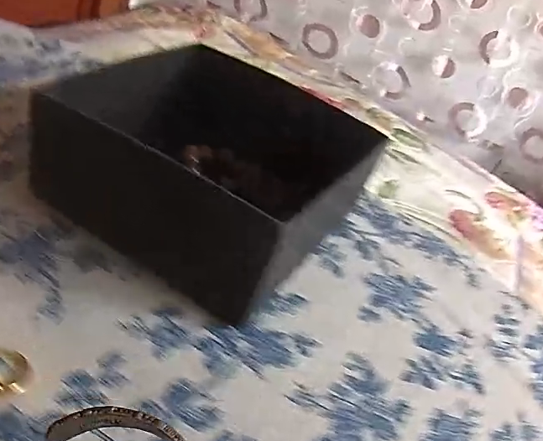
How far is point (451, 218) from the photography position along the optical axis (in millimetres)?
1040

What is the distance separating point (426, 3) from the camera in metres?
1.829

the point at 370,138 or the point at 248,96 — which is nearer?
the point at 370,138

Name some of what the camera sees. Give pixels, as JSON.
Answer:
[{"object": "cuff", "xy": [124, 421]}]

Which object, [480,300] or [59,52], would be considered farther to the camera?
[59,52]

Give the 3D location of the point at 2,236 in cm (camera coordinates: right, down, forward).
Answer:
(-11.7, 0.2, 20.8)

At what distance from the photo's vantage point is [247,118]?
0.297m

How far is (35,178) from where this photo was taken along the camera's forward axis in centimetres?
22.8

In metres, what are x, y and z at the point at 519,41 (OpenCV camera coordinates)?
(0.937, -0.736, 1.740)

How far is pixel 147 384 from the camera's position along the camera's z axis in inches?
6.81

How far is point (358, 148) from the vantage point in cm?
27.4

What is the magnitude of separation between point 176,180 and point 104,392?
80mm

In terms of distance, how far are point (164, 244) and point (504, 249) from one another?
0.987 metres

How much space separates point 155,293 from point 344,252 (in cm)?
11.1

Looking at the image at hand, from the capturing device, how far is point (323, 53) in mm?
2082

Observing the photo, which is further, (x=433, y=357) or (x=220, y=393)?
(x=433, y=357)

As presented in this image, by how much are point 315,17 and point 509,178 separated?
99.9 centimetres

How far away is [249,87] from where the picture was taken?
294 millimetres
